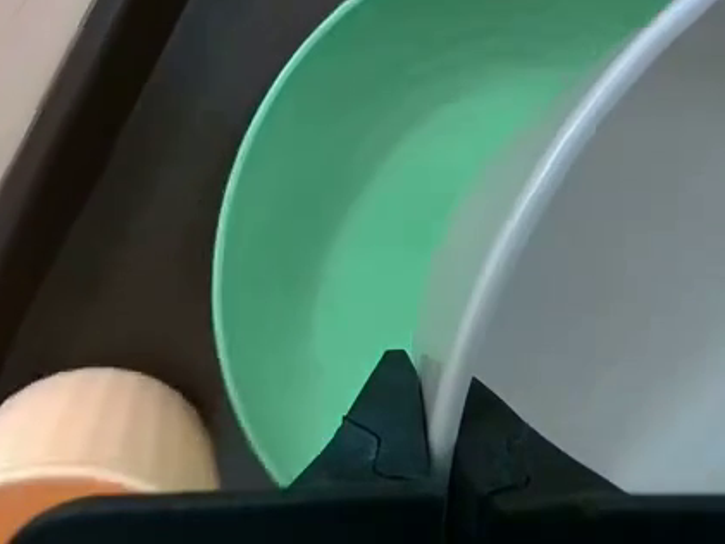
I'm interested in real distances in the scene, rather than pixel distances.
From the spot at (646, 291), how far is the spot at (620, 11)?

13.6 cm

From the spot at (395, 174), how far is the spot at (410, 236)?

2.7 cm

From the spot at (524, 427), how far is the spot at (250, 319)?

13.3 cm

